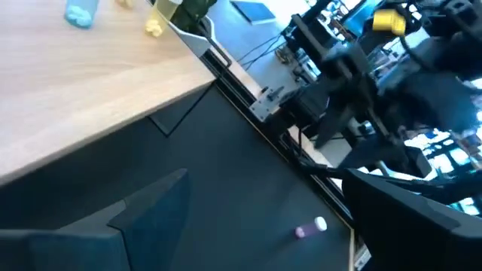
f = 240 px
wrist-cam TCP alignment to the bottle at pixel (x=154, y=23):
12.2 cm left and 8.7 cm up
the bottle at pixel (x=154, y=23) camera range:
30.5 cm
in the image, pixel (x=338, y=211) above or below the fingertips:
below
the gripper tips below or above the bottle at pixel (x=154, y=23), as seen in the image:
below
